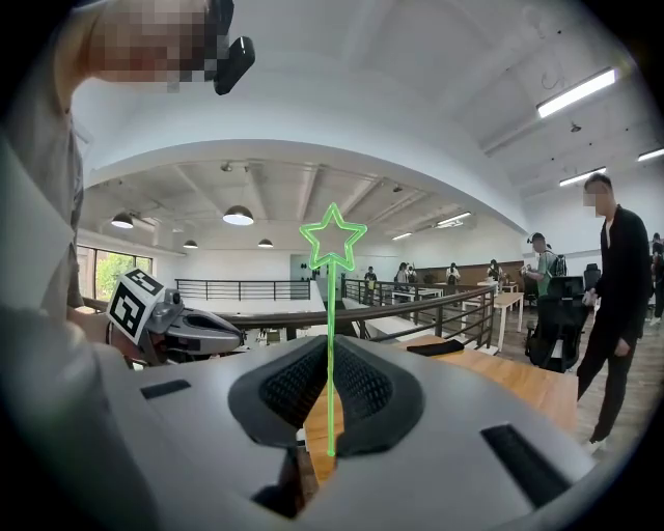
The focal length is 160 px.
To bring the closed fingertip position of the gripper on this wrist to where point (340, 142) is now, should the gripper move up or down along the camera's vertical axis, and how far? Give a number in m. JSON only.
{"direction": "up", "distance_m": 0.939}

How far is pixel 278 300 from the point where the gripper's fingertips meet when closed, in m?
6.688

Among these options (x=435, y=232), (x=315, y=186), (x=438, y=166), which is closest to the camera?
(x=438, y=166)

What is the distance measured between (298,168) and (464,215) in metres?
4.758

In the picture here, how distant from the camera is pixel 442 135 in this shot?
1.455 m

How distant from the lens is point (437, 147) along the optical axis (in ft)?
4.469

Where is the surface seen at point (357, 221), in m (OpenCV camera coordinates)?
(0.971, -1.607, 6.075)

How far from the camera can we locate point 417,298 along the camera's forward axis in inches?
121.72

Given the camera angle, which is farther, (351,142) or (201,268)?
(201,268)

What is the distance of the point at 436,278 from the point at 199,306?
960.2 cm

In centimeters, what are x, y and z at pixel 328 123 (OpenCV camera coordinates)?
(-3.6, -107.7, 99.1)

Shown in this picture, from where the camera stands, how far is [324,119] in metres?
0.986

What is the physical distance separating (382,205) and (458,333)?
4.335 metres

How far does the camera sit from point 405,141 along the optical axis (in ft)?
3.950

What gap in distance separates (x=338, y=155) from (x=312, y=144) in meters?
0.216

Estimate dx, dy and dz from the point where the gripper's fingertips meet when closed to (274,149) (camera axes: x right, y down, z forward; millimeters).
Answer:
(-417, -865, 850)

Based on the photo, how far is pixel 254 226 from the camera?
5.982 m

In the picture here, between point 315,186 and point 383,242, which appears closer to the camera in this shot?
point 315,186

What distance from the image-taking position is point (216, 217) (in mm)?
4971

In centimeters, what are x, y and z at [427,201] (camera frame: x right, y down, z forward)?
(281.4, -178.3, 407.1)

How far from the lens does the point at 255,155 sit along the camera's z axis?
38.66 inches

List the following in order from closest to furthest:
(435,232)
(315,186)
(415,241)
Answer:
(315,186) → (435,232) → (415,241)

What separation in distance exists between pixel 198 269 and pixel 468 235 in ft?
33.371

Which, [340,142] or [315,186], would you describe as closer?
[340,142]

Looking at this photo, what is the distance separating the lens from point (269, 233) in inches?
242.48

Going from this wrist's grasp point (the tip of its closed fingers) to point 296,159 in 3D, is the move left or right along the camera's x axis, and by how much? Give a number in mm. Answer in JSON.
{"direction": "left", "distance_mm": 281}

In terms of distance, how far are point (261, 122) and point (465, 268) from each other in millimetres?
6134
